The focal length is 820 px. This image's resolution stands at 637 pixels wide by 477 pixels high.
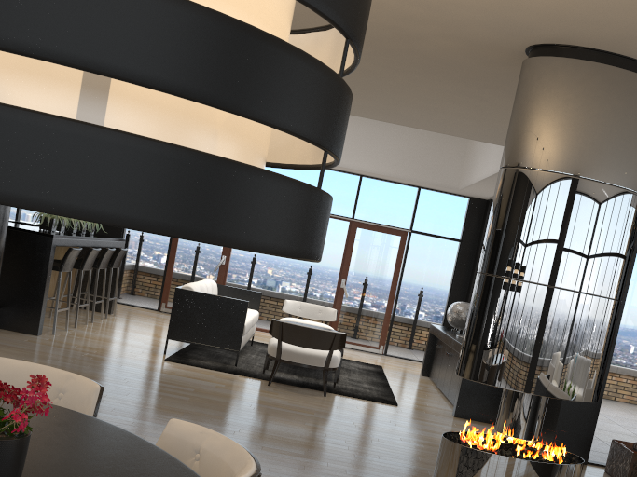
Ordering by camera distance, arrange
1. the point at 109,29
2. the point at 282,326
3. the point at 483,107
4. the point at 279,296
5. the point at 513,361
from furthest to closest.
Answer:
the point at 279,296, the point at 282,326, the point at 483,107, the point at 513,361, the point at 109,29

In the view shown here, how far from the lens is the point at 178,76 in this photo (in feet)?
1.95

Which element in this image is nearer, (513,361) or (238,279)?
(513,361)

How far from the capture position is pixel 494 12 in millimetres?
4188

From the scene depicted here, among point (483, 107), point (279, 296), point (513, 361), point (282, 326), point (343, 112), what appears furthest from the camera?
point (279, 296)

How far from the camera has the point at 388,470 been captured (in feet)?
18.7

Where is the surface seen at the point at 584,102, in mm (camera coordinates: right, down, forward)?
(1391, -707, 4408)

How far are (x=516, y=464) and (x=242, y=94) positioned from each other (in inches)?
163

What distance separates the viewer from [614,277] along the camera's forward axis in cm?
451

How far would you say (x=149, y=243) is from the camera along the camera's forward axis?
13192mm

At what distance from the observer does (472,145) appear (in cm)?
1213

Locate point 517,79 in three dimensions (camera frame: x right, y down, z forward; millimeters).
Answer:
(1261, -998, 5369)

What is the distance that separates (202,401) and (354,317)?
6.39 meters

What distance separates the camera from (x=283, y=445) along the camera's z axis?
19.2 feet

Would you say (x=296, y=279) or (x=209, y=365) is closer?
(x=209, y=365)

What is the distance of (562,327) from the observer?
4402 mm

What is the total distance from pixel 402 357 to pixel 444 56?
853 cm

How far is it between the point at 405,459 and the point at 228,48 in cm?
585

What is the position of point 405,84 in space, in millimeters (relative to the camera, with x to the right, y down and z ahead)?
(632, -1109, 6162)

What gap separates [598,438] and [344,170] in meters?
6.80

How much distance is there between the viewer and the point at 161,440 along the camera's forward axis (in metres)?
2.63

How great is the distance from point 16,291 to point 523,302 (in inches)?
234

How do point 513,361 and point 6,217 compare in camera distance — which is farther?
point 6,217
